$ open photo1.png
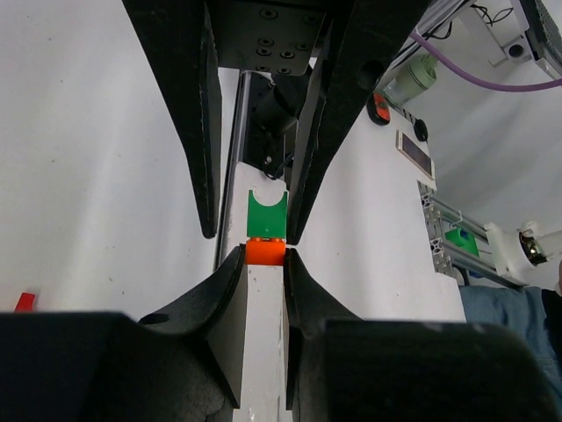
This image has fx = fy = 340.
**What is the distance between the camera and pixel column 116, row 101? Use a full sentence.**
Pixel column 116, row 101 sits 17 in from the camera.

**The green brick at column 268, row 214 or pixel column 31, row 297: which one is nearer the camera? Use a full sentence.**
Comparing the green brick at column 268, row 214 with pixel column 31, row 297, the nearer to the camera is the green brick at column 268, row 214.

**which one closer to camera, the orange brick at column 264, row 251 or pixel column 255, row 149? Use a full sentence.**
Of the orange brick at column 264, row 251 and pixel column 255, row 149, the camera is closer to the orange brick at column 264, row 251.

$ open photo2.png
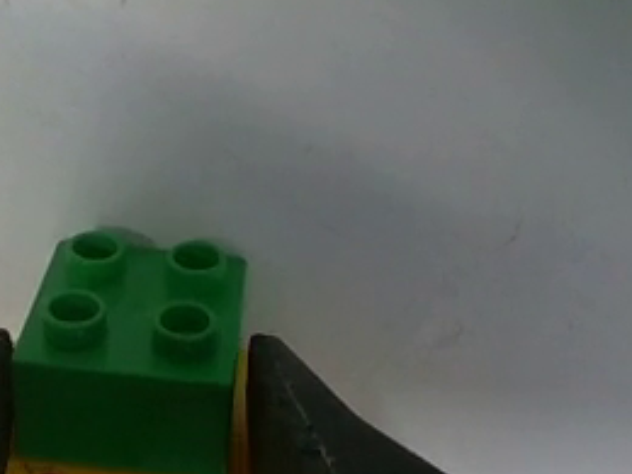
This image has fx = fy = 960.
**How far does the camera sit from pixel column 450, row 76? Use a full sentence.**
Pixel column 450, row 76 has a depth from the camera of 6 in.

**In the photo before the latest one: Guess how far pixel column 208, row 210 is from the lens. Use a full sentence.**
Seen from the camera, pixel column 208, row 210 lies at a depth of 5 in.

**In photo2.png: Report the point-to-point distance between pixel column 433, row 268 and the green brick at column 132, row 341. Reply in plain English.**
Straight-line distance, pixel column 433, row 268 to the green brick at column 132, row 341: 2 in.

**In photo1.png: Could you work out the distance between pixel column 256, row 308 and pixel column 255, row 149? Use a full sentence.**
The direct distance between pixel column 256, row 308 and pixel column 255, row 149 works out to 18 in.

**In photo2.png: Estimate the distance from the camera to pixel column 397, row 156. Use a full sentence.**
Pixel column 397, row 156 has a depth from the camera of 6 in.

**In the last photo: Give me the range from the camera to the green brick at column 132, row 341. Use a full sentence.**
The range from the camera to the green brick at column 132, row 341 is 5 in.

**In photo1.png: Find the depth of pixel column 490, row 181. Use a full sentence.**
The distance from the camera to pixel column 490, row 181 comes out to 53 in.

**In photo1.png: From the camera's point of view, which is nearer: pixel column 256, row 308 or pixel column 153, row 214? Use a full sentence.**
Of pixel column 256, row 308 and pixel column 153, row 214, the shallower in depth is pixel column 256, row 308.

